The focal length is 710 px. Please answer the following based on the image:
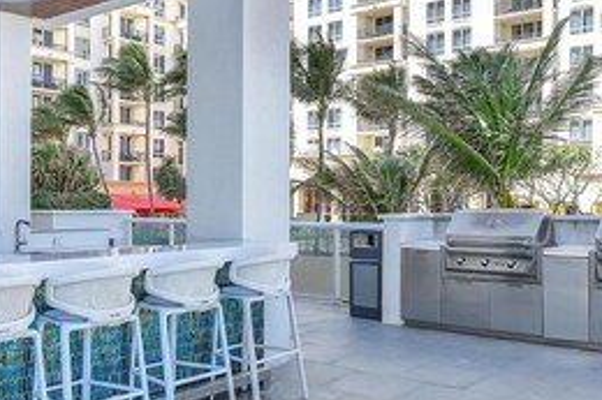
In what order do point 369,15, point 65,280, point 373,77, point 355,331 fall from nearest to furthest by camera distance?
point 65,280, point 355,331, point 373,77, point 369,15

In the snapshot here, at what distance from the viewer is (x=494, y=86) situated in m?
7.43

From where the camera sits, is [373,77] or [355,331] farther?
[373,77]

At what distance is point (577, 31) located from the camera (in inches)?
1225

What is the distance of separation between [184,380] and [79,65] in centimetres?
3281

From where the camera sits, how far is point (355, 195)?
1157 cm

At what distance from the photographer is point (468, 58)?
7643mm

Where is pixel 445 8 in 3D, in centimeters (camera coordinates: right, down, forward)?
(682, -920, 3511)

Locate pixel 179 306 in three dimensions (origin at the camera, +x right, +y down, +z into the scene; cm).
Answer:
(-66, 58, 376)

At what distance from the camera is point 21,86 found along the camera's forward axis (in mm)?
7647

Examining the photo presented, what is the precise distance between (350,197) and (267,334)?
260 inches

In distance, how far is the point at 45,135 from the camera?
2401cm

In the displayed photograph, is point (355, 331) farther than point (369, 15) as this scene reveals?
No

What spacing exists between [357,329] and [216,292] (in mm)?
3278

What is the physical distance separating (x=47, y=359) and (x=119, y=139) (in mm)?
34444

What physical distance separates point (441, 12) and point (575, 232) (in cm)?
3039

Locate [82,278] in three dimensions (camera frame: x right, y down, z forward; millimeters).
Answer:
(-1025, 369, 3220)

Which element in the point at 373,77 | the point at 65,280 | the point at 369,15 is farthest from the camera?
the point at 369,15

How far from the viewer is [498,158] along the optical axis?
7.42 meters

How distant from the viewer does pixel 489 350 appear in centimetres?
615

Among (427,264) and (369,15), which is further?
(369,15)

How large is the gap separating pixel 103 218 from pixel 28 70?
2077 millimetres

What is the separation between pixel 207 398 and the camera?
4.48 m
